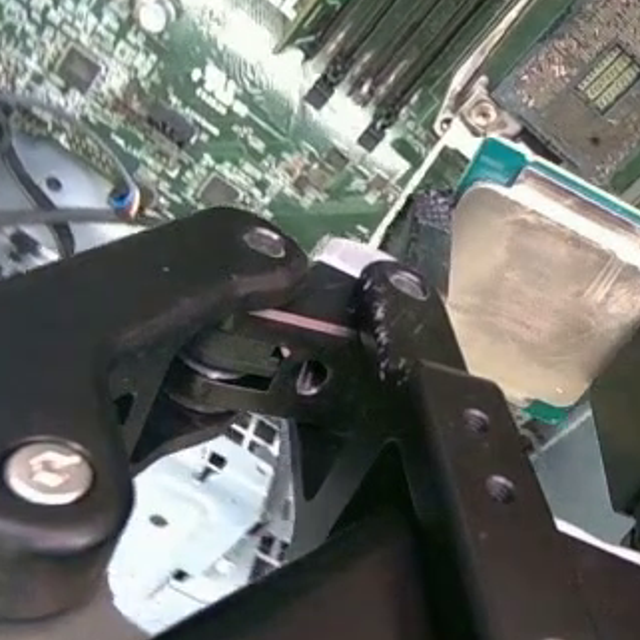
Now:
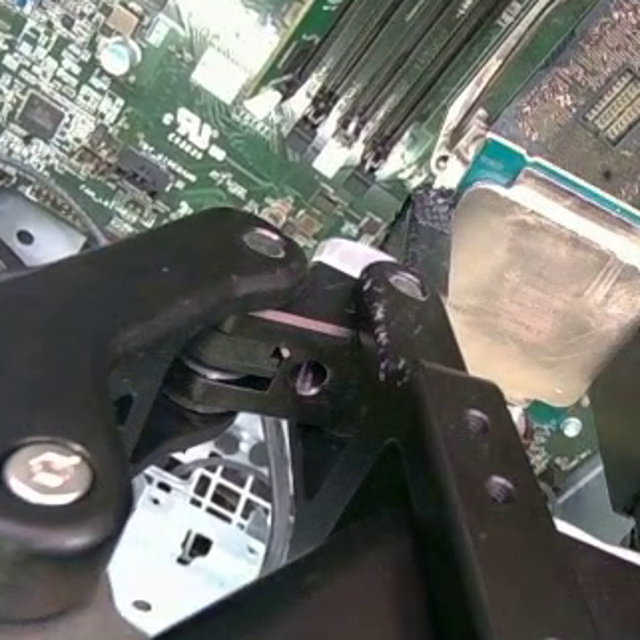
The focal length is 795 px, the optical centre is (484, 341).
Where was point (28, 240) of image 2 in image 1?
[57, 187]
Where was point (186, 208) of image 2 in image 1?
[208, 159]
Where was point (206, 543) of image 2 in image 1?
[220, 463]
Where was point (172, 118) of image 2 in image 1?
[200, 74]
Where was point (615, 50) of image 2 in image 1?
[605, 26]
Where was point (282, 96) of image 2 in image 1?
[304, 56]
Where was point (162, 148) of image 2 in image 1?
[189, 102]
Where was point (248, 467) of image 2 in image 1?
hidden
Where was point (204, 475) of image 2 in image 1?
hidden
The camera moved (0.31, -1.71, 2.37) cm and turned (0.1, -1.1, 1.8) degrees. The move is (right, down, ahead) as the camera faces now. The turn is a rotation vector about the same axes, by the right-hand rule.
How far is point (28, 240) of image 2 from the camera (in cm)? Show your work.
In image 1: (57, 187)
Lens distortion: small
Without the rotation = (57, 187) rotated by (-0.1, 1.1, -1.8) degrees = (72, 203)
Disparity in x = 72 - 28 = 44 px
Pixels from centre = 72 - 484 = -412 px
Depth = (focal length * move right - pixels from centre * move ahead) / disparity = (795 * 0.31 - (-412) * 2.37) / 44 = (246.45 - (-976.44)) / 44 = 1222.89 / 44 = 27.8 cm
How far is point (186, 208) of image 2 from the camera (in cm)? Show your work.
In image 1: (208, 159)
Lens distortion: small
Without the rotation = (208, 159) rotated by (-0.1, 1.1, -1.8) degrees = (220, 170)
Disparity in y = 170 - 208 = -38 px
Pixels from centre = 170 - 341 = -171 px
Depth = (focal length * move down - pixels from centre * move ahead) / disparity = (795 * (-1.71) - (-171) * 2.37) / (-38) = (-1359.45 - (-405.27)) / (-38) = -954.18 / (-38) = 25.1 cm
